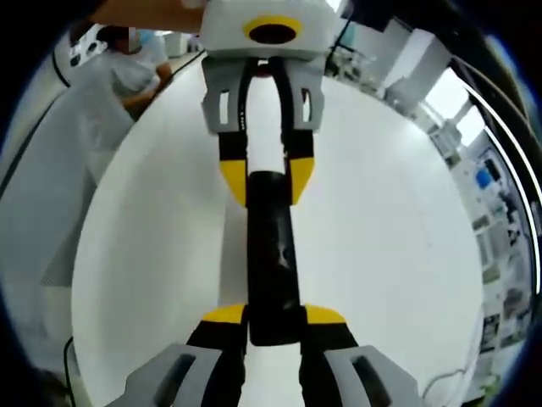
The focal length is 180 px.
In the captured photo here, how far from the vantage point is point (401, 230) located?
0.255 metres

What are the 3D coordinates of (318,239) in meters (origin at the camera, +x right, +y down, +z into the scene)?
(0.056, 0.027, 0.211)

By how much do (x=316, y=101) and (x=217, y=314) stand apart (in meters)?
0.157

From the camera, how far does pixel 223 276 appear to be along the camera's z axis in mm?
169

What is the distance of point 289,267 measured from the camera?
0.123m

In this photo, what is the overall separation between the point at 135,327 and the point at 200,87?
45.7cm

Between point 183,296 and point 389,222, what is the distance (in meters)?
0.309

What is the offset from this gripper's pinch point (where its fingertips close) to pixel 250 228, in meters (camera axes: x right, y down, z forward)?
(-0.029, -0.046, 0.013)

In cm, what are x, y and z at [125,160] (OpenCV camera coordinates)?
(-22.1, -8.6, 19.4)

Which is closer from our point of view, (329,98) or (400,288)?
(400,288)

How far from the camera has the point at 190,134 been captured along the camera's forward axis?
0.786 ft

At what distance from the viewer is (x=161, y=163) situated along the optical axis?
0.207 metres

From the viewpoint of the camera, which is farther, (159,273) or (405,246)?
(405,246)

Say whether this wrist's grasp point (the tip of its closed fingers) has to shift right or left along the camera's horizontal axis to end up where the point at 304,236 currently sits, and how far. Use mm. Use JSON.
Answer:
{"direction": "right", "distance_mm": 27}

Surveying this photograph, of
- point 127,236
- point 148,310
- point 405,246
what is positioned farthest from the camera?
point 405,246

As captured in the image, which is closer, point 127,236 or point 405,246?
point 127,236

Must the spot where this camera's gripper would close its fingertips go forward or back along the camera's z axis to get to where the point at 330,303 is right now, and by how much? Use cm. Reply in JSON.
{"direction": "forward", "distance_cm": 5.2}

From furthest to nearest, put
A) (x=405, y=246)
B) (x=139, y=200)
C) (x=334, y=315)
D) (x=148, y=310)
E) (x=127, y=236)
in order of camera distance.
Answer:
(x=405, y=246), (x=139, y=200), (x=127, y=236), (x=148, y=310), (x=334, y=315)

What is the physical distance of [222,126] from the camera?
11.8 centimetres

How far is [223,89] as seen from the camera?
10.4 centimetres

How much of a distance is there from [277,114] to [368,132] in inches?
9.78

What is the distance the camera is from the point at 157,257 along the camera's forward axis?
15.9cm

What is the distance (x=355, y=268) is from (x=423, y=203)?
0.984 ft

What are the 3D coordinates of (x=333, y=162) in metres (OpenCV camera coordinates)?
(0.102, -0.092, 0.279)

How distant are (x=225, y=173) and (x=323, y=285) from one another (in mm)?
156

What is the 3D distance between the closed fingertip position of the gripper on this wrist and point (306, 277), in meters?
0.066

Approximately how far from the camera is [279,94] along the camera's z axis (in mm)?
120
